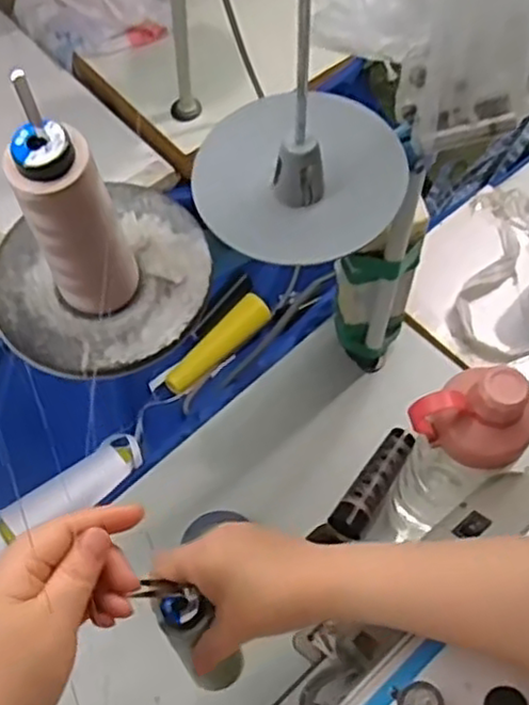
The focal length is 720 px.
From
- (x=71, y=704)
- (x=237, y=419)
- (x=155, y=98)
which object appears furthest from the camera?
(x=155, y=98)

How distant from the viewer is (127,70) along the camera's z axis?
3.144 feet

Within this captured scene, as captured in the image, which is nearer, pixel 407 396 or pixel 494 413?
pixel 494 413

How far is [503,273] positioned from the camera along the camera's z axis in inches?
31.85

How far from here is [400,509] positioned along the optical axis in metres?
0.624

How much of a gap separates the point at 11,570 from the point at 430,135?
337 mm

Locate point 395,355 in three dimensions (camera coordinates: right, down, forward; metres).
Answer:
(0.133, 0.007, 0.749)

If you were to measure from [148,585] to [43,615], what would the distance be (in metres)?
0.132

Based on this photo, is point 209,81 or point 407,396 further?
point 209,81

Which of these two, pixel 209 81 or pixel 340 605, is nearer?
pixel 340 605

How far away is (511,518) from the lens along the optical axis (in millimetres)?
458

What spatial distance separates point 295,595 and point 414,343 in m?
0.414

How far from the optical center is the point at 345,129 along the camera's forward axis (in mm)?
468

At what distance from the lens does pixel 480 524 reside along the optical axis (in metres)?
0.459

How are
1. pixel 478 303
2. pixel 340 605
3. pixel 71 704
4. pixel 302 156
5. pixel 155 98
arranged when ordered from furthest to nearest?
pixel 155 98 → pixel 478 303 → pixel 71 704 → pixel 302 156 → pixel 340 605

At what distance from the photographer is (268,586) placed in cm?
39.9

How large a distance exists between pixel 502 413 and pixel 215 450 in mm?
296

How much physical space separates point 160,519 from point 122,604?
0.954 feet

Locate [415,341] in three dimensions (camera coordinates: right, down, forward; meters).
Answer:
(0.156, -0.007, 0.760)

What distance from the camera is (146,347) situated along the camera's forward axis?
39.2 cm

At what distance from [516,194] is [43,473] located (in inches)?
25.57

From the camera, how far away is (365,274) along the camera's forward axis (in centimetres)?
62.3

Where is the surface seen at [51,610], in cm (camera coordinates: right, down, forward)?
(-9.9, 12.0, 31.7)
